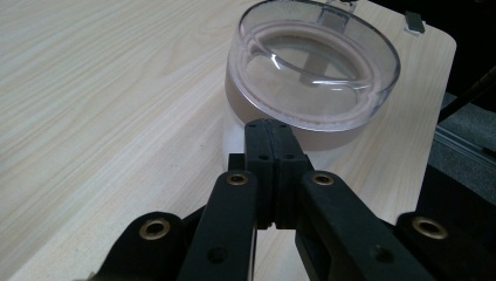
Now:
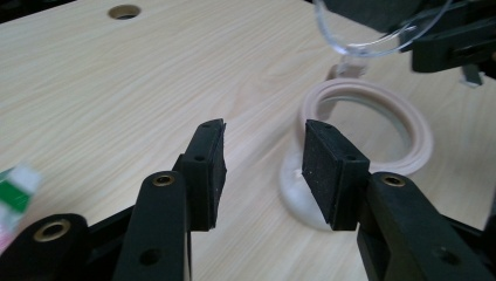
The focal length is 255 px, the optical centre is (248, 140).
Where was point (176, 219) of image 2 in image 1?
on the gripper
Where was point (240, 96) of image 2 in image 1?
[177, 51]
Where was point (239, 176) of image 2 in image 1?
[176, 133]
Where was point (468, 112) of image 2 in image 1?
[411, 59]
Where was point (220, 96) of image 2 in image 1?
[154, 51]
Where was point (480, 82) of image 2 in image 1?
[422, 30]
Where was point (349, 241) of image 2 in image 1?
hidden
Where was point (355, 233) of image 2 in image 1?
hidden
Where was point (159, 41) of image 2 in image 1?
out of view
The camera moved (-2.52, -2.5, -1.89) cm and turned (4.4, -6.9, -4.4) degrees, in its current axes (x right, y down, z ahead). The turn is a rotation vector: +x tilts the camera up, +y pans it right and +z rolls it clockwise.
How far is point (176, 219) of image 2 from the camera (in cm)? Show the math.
Match in image 1: it moves with the camera, so can't triangulate
Estimated depth ≈ 5.8 cm
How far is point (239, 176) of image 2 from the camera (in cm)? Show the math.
Match in image 1: (176, 133)
Lens distortion: small
With the camera's turn undone = (176, 133) rotated by (-4.4, 6.9, 4.4) degrees = (208, 148)
Parallax in x = 208 - 239 = -31 px
Pixels from centre = 208 - 248 = -40 px
Depth = (focal length × move right - pixels from centre × move ahead) / parallax = (255 × (-2.52) - (-40) × (-1.89)) / (-31) = (-642.6 - 75.6) / (-31) = -718.2 / (-31) = 23.2 cm
